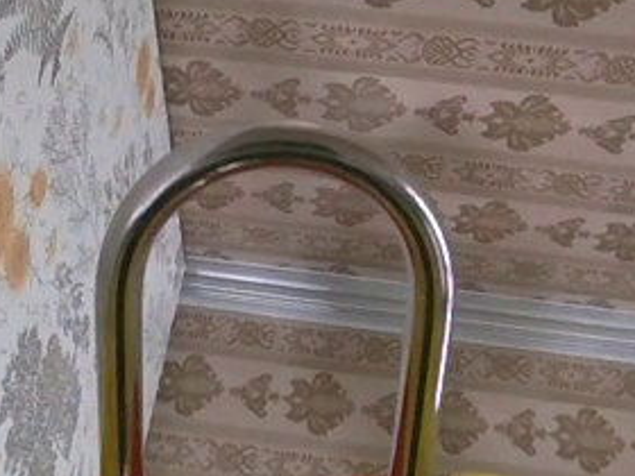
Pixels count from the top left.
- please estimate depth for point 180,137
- 31.3 inches
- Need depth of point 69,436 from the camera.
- 21.5 inches
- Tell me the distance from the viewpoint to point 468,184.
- 32.0 inches
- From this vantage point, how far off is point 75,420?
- 22.1 inches
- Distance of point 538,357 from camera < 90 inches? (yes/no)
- Yes
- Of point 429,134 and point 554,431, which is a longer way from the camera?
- Point 554,431
